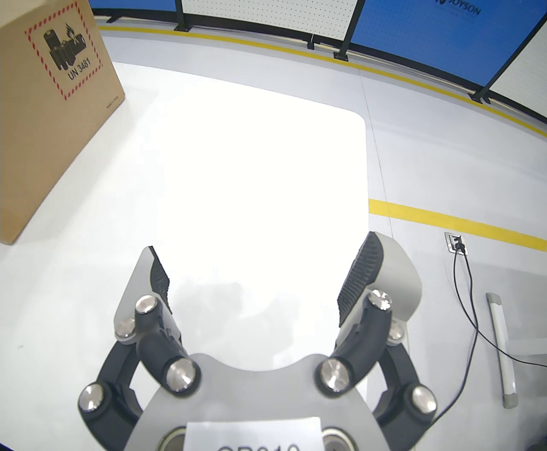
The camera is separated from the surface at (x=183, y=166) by 12.0 in.
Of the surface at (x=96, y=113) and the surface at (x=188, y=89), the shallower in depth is the surface at (x=96, y=113).
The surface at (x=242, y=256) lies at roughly 10.1 in from the camera.
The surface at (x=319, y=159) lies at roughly 13.3 in from the camera.
